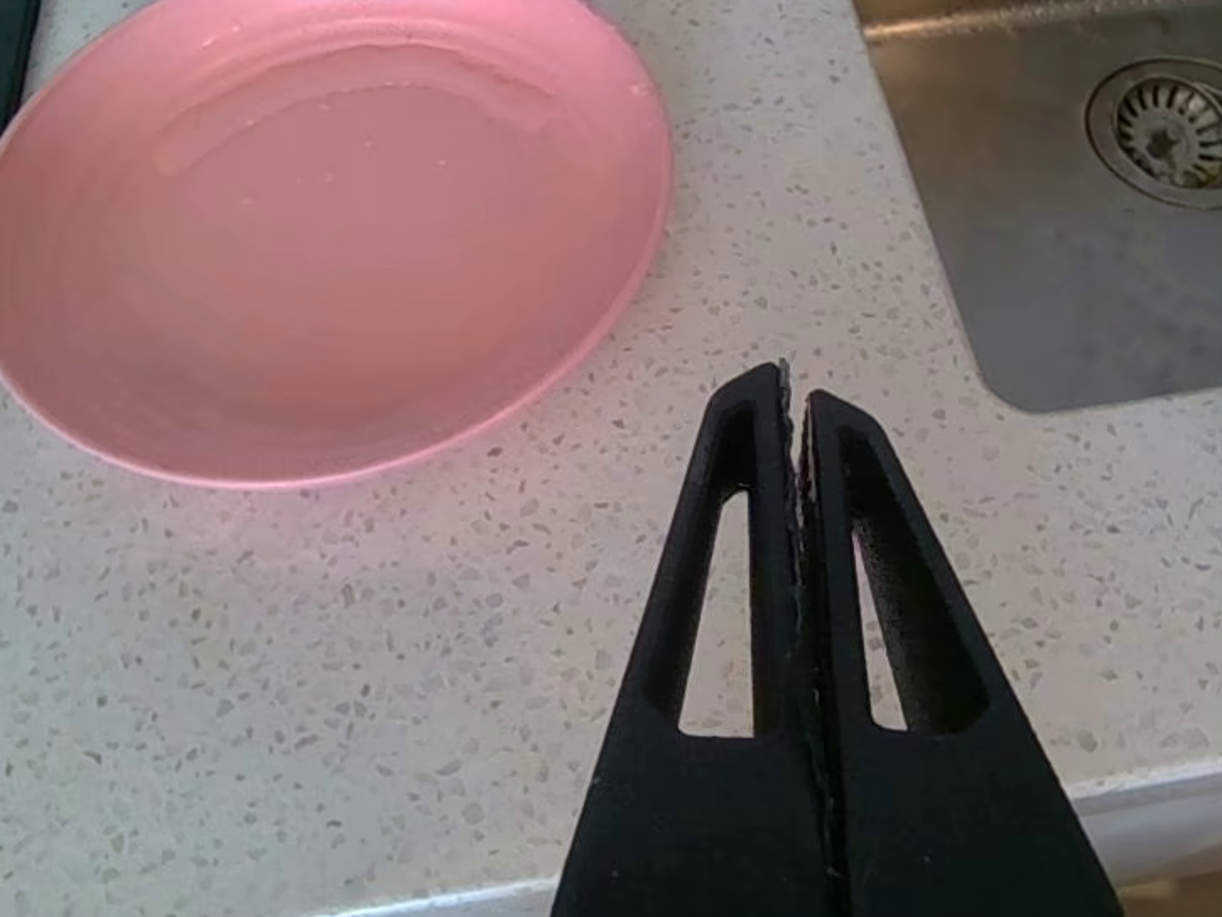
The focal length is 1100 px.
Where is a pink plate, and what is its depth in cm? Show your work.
Pixel: (313, 206)
Opposite edges: (0, 374), (637, 55)
Span in the image = √((637 - 0)² + (374 - 55)²) = 712 px
Physical span ≈ 20.4 cm
Depth = focal length · physical span / span in the image = 1100 · 20.4 / 712 = 31.5 cm
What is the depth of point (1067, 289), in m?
0.58
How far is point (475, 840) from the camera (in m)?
0.26
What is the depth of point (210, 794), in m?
0.27
